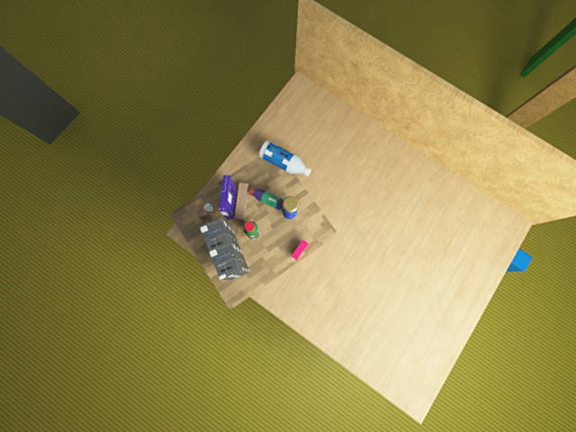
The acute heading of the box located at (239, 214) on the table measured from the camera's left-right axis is 84°.
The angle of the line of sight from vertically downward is 12°.
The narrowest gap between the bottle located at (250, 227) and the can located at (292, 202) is 0.100m.
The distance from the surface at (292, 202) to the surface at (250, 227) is 0.157m.
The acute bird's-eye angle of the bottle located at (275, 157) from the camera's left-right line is 29°.
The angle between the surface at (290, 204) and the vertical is 89°.
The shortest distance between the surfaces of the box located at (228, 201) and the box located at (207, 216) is 0.055m.
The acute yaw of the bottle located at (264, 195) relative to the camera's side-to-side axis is 25°.
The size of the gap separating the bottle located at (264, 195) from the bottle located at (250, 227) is 0.086m.
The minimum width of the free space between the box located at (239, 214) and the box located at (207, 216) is 0.083m.
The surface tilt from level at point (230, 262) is 0°.
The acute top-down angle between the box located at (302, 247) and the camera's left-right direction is 54°.
